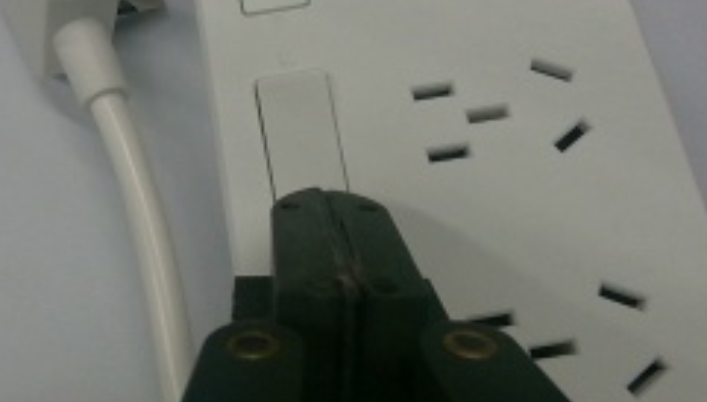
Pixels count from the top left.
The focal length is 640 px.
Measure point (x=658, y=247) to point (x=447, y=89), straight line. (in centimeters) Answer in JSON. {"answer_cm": 4.6}
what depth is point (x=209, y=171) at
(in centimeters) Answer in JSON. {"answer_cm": 14.2}
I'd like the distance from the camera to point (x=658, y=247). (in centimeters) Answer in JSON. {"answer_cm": 11.9}
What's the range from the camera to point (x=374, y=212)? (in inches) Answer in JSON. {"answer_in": 3.7}
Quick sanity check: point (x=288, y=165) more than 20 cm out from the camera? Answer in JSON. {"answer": false}
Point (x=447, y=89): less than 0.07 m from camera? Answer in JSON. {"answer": false}
